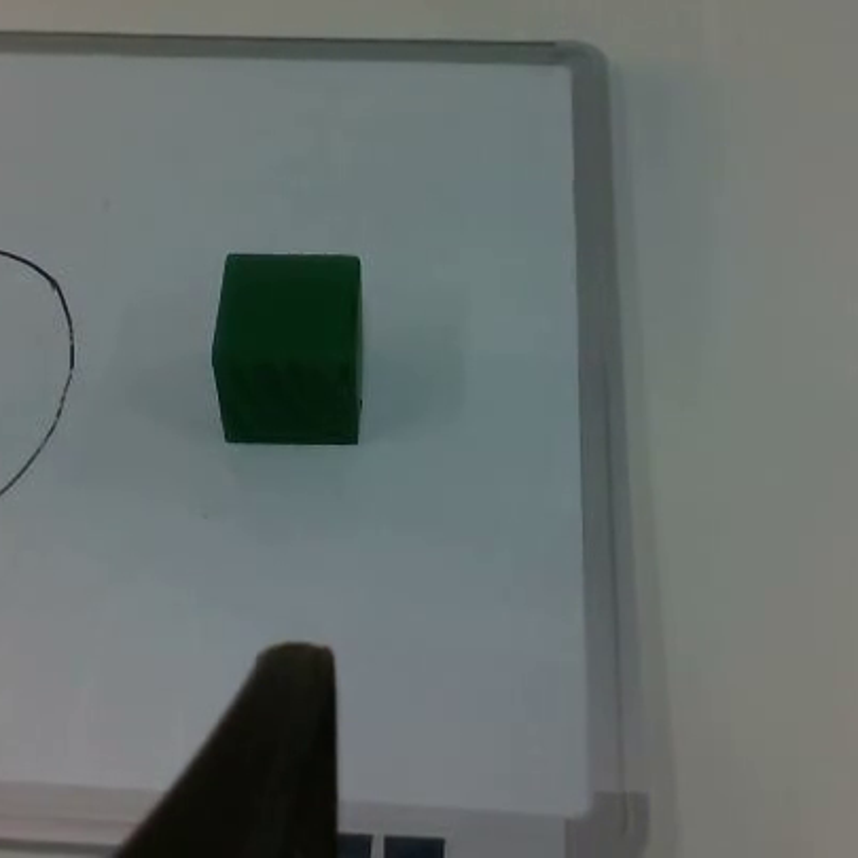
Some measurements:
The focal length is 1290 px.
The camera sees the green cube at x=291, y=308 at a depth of 45 cm.
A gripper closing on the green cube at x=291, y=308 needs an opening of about 5 cm.
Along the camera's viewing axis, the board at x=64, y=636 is 43 cm out.
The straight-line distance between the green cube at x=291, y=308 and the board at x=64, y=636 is 13 cm.
